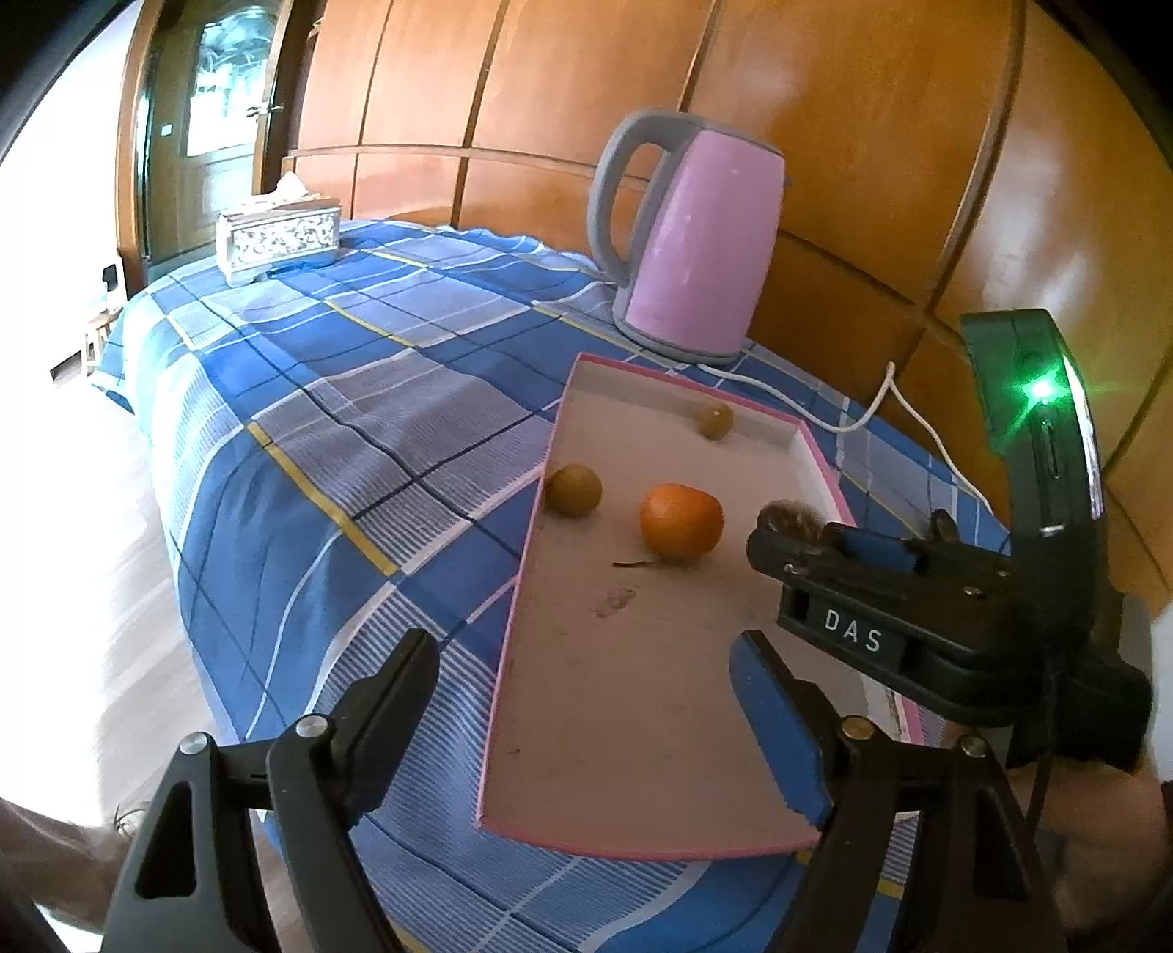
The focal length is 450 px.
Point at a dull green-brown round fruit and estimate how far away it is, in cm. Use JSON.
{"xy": [576, 487], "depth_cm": 22.6}
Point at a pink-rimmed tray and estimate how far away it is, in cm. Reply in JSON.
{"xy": [621, 745], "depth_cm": 15.6}
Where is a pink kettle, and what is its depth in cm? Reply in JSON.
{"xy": [690, 279], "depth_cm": 37.3}
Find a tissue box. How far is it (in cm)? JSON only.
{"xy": [258, 236], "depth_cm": 37.3}
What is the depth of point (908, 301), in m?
0.40
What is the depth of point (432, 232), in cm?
65.5
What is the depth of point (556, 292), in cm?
50.0
